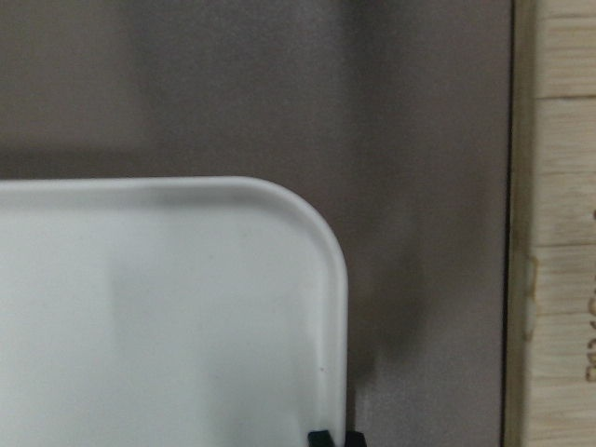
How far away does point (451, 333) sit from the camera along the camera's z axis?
15.7 centimetres

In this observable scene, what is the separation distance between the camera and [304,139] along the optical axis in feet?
0.479

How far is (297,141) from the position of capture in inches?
5.75

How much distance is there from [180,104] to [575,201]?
130mm

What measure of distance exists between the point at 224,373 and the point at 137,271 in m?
0.046

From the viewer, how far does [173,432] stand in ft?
0.501

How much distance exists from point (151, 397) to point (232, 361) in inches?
1.22

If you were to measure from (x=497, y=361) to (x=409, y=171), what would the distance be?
0.078 m

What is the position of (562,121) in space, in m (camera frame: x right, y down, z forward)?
(0.079, -0.030, 0.129)

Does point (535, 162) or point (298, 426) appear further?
point (298, 426)

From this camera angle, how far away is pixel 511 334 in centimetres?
15.1

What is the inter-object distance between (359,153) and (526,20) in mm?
64

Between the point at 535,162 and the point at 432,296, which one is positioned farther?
the point at 432,296

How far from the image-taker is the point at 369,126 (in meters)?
0.146

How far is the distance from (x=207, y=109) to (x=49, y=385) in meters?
0.109

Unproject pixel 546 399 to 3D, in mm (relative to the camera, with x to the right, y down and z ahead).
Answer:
(82, 59, 143)

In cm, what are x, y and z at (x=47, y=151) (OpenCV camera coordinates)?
(-8.5, -2.4, 14.6)

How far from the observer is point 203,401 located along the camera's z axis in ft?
0.492

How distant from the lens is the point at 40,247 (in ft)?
0.462

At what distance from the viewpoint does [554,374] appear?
0.142m
